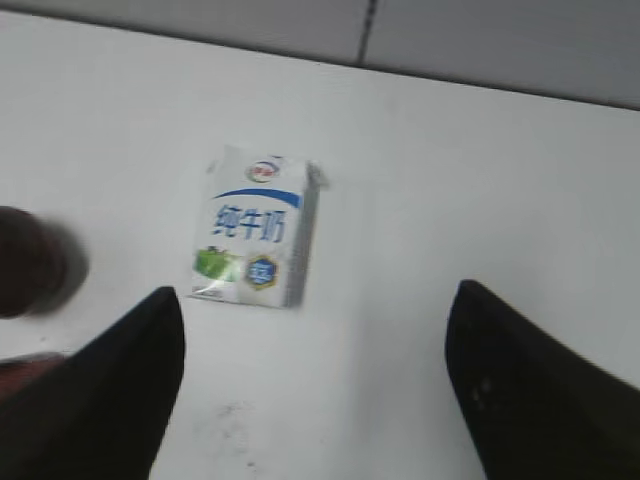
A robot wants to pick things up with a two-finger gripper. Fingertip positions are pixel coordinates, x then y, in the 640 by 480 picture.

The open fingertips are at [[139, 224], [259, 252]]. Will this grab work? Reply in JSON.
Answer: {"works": false, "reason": "finger_hits_object"}

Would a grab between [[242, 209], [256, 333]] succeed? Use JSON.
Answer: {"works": false, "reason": "finger_hits_object"}

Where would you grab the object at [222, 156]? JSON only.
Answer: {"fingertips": [[194, 217], [320, 240]]}

